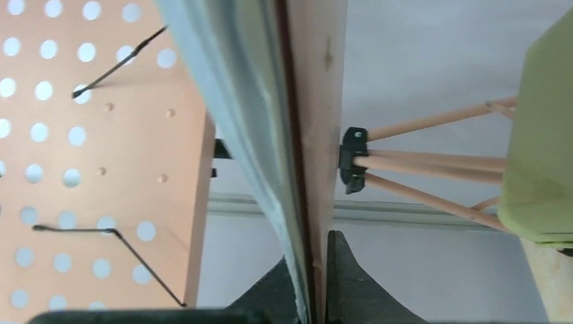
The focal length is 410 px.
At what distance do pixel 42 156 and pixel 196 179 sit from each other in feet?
0.55

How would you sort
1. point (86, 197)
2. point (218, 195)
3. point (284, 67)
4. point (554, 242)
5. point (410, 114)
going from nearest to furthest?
point (284, 67) < point (554, 242) < point (86, 197) < point (410, 114) < point (218, 195)

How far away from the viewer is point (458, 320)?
0.59m

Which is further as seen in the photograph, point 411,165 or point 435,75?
point 435,75

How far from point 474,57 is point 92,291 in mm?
542

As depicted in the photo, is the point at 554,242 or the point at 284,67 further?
the point at 554,242

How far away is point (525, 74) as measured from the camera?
28.8 centimetres

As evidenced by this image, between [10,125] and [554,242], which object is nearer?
[554,242]

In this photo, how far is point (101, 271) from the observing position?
1.350 feet

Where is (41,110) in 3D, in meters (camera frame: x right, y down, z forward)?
(-0.250, -0.053, 0.439)

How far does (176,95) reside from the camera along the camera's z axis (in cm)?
40.8

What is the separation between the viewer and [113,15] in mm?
431

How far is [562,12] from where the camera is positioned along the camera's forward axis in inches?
18.96

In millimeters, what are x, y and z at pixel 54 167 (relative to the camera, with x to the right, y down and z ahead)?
(-234, 6, 431)

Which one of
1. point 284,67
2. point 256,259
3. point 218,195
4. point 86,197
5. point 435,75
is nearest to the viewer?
point 284,67

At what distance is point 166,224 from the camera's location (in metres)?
0.40

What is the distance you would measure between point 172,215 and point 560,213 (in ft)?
1.06

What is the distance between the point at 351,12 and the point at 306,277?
50.7 centimetres

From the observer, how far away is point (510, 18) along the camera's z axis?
0.50m

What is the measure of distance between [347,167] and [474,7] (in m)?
0.28

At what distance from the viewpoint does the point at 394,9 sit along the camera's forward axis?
0.52m

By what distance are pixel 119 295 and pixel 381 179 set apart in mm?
294

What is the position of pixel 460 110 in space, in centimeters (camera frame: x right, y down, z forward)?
(19.5, -5.7, 44.1)
